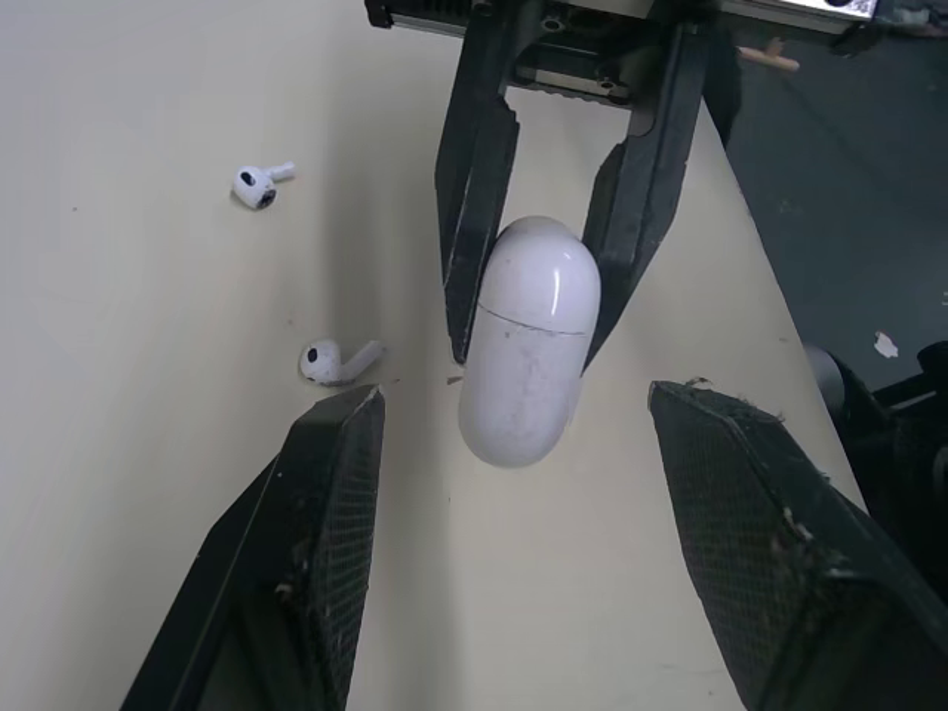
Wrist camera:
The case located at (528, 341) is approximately 19 mm in width.
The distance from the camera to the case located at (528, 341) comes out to 89 mm.
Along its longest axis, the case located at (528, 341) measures 42 mm.
